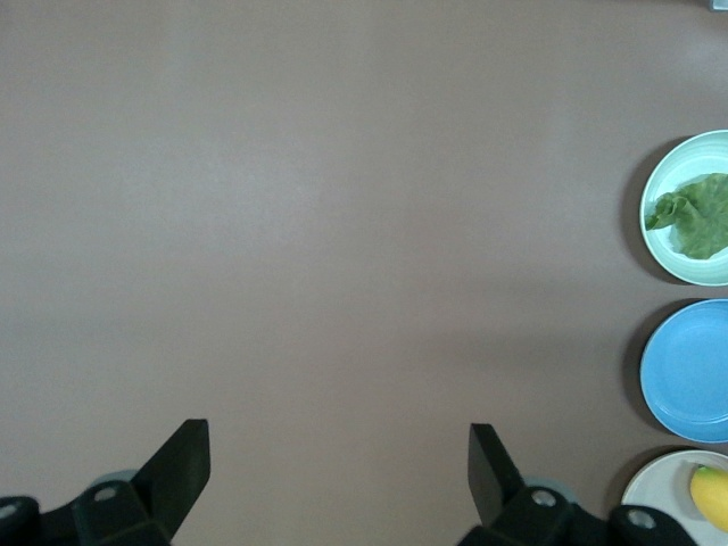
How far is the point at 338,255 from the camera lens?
60.6cm

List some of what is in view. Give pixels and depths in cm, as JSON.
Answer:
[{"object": "lettuce", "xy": [694, 215], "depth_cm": 56.1}]

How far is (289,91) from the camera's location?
0.584 m

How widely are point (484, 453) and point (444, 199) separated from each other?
1.624ft

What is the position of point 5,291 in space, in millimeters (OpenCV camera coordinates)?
(-518, 20, 625)

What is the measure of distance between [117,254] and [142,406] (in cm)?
22.3

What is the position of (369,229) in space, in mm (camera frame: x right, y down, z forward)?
(2, -66, 601)

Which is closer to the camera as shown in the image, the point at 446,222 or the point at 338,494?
the point at 446,222

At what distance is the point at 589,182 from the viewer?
58.5cm

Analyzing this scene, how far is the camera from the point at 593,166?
0.583 metres

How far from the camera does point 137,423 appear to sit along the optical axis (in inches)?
25.21

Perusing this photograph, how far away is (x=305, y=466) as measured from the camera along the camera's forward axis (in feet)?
2.098

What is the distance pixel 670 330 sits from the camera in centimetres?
58.9

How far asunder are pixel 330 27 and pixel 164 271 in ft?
1.308

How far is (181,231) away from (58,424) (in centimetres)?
34.6

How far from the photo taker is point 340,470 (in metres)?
0.638

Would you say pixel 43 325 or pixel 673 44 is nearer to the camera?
pixel 673 44

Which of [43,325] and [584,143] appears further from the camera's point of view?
[43,325]
